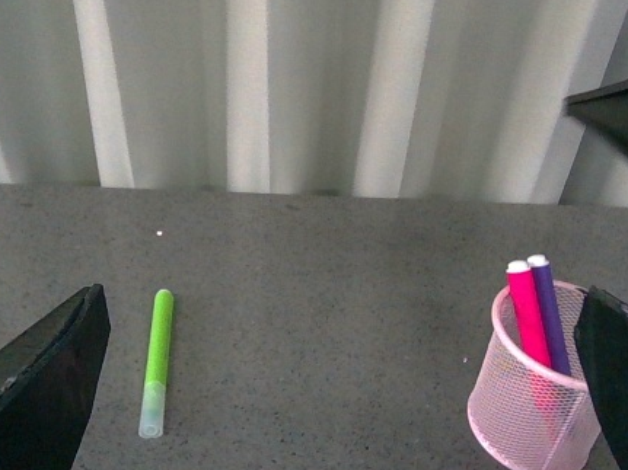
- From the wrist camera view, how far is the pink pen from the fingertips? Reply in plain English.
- From the end effector fingertips to the pink pen it is 0.286 meters.
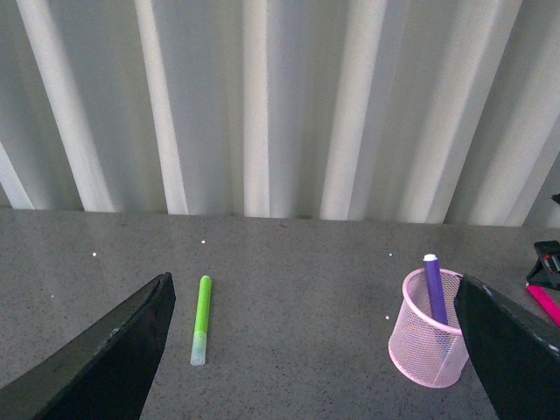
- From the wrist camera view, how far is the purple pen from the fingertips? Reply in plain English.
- From the end effector fingertips to the purple pen it is 0.314 meters.
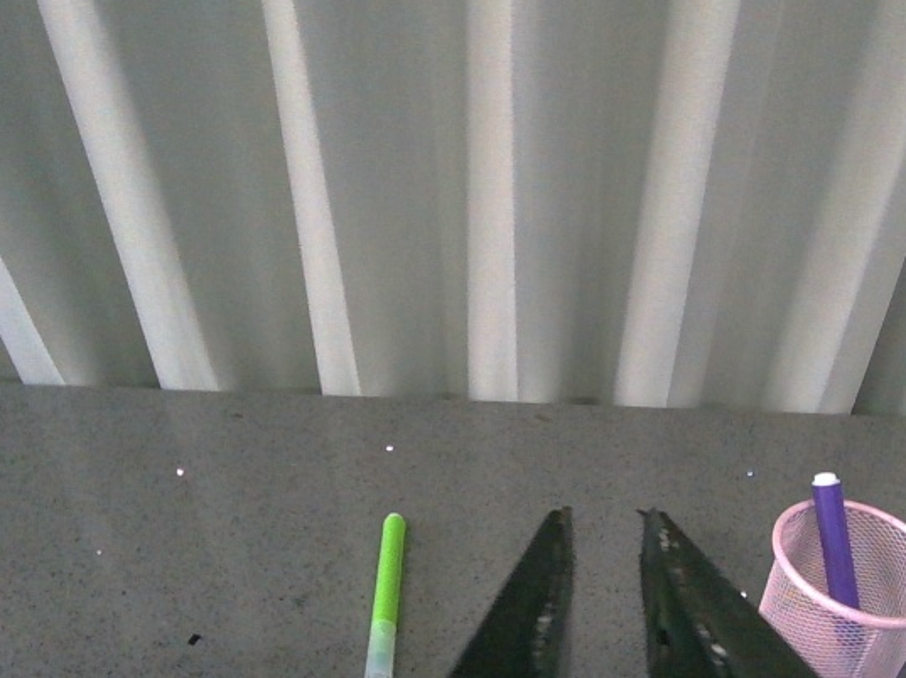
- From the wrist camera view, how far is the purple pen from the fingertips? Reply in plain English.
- From the end effector fingertips to the purple pen it is 0.314 meters.
